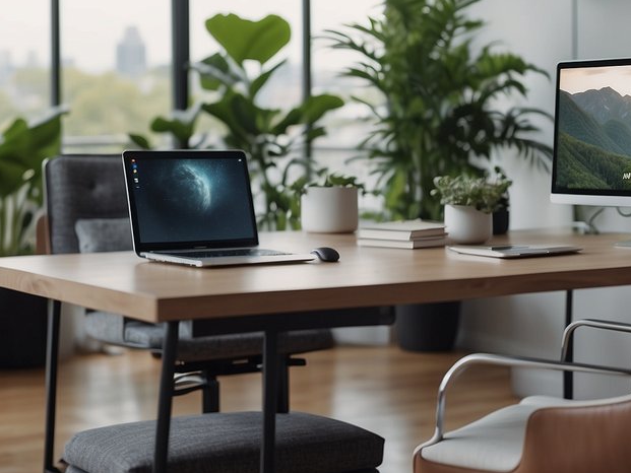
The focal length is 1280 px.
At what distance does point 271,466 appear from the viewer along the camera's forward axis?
107 inches

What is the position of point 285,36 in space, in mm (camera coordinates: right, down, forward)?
(-148, -977, 6219)

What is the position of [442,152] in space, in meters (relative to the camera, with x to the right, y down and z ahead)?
(0.61, -0.40, 6.20)

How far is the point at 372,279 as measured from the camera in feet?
8.80

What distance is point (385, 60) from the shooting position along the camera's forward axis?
6151mm

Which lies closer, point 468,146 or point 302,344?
point 302,344

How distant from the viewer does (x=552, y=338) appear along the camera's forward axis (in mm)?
6144

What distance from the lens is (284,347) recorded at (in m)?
3.78

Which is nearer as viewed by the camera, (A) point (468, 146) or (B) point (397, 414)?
(B) point (397, 414)

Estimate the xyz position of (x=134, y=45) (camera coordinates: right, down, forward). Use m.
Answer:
(-0.95, -1.01, 6.68)

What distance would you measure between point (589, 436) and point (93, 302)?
3.25ft

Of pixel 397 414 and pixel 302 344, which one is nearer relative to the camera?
pixel 302 344

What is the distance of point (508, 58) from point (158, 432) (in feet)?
12.3

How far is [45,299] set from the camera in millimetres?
5997

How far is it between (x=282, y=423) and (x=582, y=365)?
0.93 meters

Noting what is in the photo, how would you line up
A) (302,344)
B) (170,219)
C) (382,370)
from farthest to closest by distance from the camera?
(382,370)
(302,344)
(170,219)

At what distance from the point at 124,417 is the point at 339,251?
1854 millimetres

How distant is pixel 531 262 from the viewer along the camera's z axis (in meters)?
3.10

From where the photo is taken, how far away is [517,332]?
640 centimetres

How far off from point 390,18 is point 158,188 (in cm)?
333

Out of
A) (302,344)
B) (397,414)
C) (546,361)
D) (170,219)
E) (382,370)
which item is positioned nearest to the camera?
(546,361)

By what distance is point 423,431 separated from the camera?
4702 mm

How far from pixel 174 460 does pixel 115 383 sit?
108 inches
